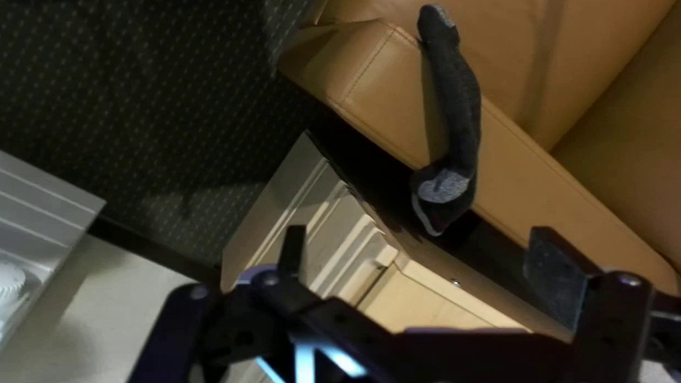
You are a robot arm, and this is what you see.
depth reading for the point at (333, 51): 0.460 metres
camera depth of the point at (282, 157): 1.179 metres
3D distance between the point at (209, 73) and the point at (536, 38): 0.774 metres
the point at (536, 38) camera range: 0.693 metres
